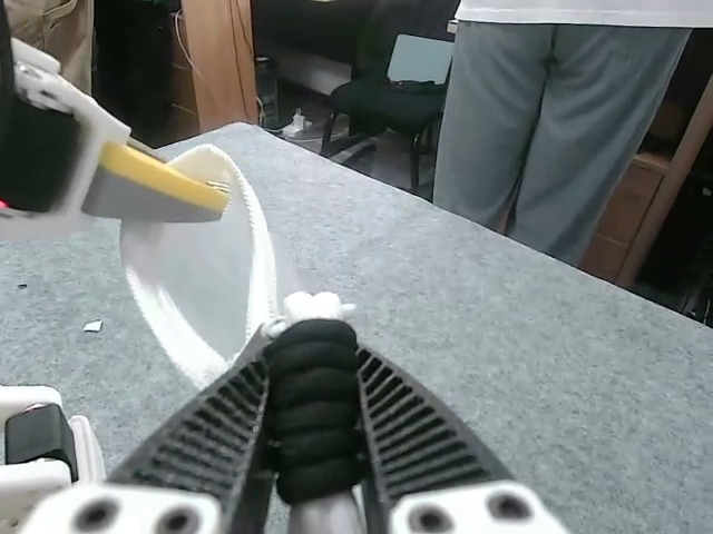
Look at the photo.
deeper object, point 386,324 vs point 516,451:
Point 386,324
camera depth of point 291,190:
700 mm
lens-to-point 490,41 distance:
803 mm
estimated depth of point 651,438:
406 mm
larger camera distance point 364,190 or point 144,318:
Point 364,190
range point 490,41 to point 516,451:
649 mm
